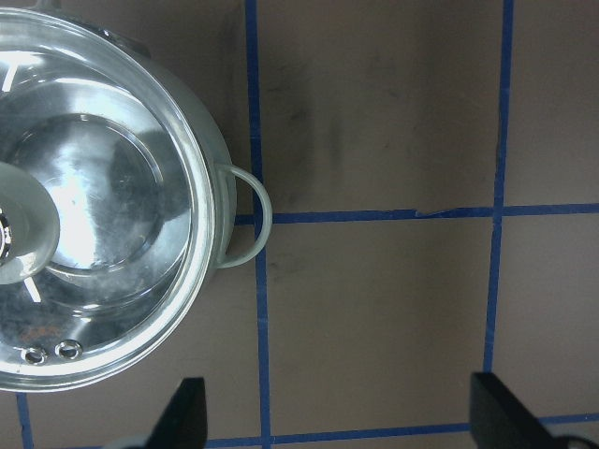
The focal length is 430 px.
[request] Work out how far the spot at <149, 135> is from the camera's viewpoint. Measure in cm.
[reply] roughly 34.0 cm
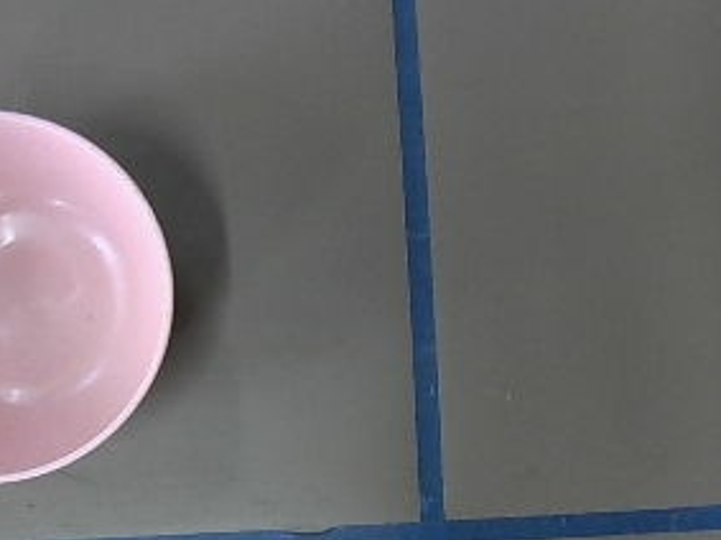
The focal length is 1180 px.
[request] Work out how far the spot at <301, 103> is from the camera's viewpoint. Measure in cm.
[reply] roughly 48.8 cm
